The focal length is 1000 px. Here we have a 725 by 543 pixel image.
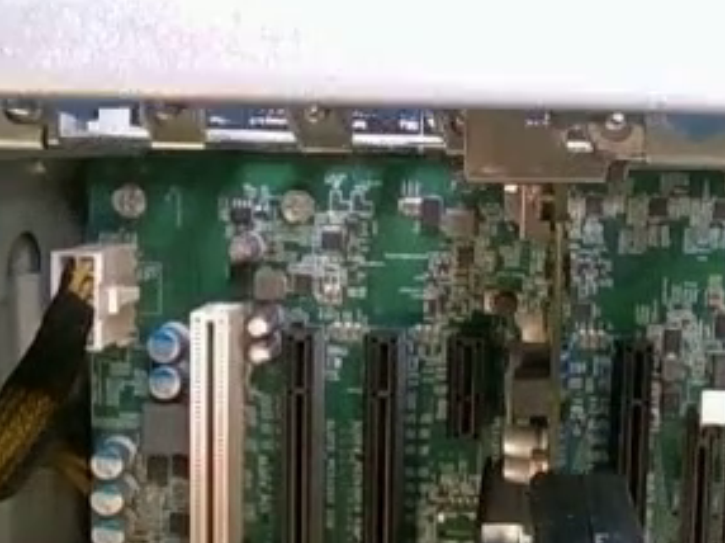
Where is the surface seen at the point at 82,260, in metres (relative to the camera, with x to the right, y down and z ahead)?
(-0.062, -0.003, 0.236)

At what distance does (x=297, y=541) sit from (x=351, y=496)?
1.7 cm

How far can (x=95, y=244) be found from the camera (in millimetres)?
259

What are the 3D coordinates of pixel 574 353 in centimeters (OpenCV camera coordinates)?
(5.3, 2.1, 24.6)

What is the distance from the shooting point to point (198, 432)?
0.814 feet

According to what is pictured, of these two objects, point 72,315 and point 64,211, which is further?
point 64,211

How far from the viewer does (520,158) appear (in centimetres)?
13.5

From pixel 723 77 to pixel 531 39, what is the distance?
1.8 cm

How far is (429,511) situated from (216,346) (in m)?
0.068

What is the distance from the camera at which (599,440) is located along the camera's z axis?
247mm

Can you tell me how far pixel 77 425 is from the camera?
0.262 m

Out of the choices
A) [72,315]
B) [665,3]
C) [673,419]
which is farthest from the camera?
[673,419]

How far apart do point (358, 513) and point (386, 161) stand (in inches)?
3.51

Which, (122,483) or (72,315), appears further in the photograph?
(122,483)

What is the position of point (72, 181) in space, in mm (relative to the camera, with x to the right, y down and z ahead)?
(-72, -23, 263)

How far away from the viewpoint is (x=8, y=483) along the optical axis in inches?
8.05

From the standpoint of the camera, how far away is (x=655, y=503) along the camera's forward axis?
247mm

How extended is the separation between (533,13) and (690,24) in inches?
0.58

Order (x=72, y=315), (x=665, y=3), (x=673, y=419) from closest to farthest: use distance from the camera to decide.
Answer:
(x=665, y=3) < (x=72, y=315) < (x=673, y=419)

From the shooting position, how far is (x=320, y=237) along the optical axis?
25.1cm

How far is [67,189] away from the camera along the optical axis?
26.2cm

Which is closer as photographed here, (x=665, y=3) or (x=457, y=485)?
(x=665, y=3)

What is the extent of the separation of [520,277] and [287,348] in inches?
2.34
